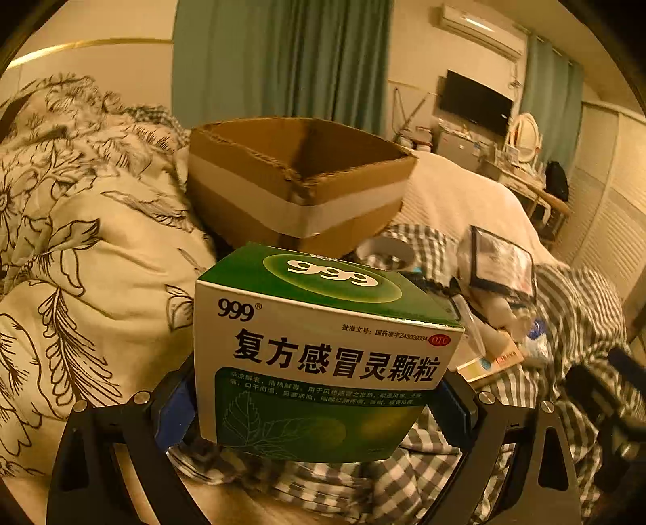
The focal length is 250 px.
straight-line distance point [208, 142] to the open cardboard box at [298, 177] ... 131 millimeters
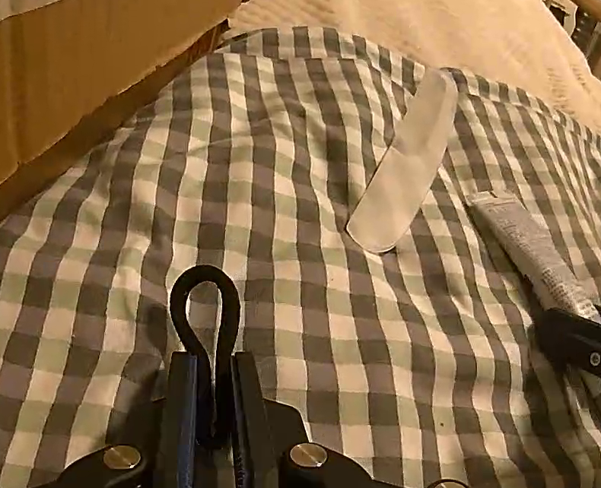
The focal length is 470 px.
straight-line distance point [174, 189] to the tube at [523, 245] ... 159 millimeters
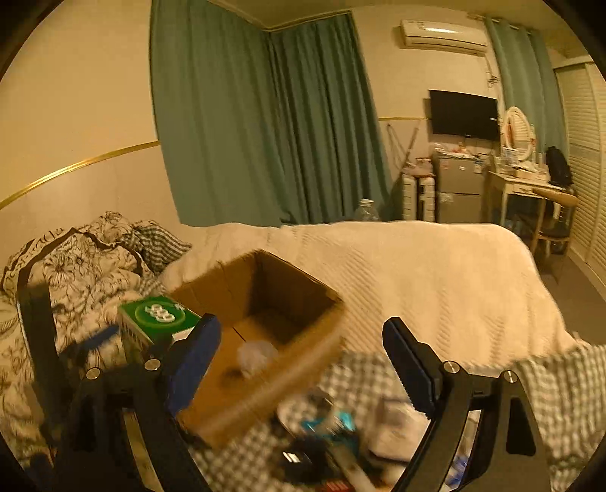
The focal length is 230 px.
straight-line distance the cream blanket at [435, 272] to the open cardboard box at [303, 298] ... 300 millimeters
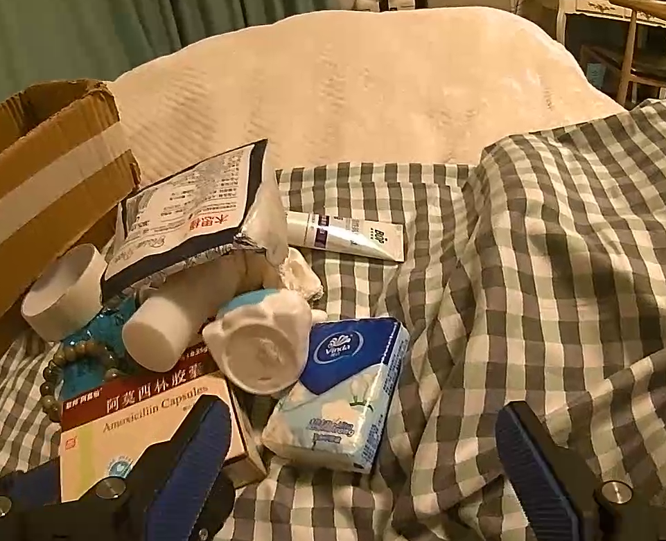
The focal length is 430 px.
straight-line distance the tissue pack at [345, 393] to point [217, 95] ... 403 millimeters
